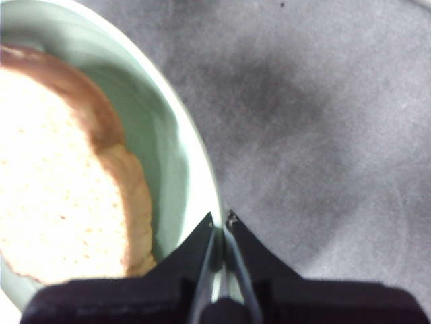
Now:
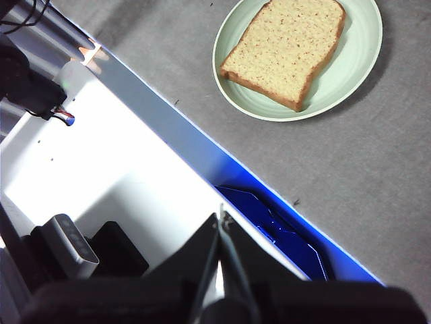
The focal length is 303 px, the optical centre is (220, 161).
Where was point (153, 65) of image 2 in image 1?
hidden
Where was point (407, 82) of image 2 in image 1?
out of view
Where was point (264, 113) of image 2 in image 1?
hidden
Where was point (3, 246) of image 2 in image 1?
out of view
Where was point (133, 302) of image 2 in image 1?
on the gripper
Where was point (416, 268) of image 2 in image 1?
out of view
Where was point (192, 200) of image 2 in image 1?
out of view
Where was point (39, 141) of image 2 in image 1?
out of view
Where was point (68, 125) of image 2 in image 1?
out of view
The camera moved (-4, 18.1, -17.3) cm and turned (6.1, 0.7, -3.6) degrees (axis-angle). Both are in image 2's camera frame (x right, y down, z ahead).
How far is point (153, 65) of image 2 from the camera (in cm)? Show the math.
Match in image 1: hidden, so can't triangulate
Depth by eye ≈ 46.7 cm
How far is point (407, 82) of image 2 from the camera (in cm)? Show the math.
Match in image 1: out of view, so can't triangulate
Depth by eye ≈ 32.7 cm
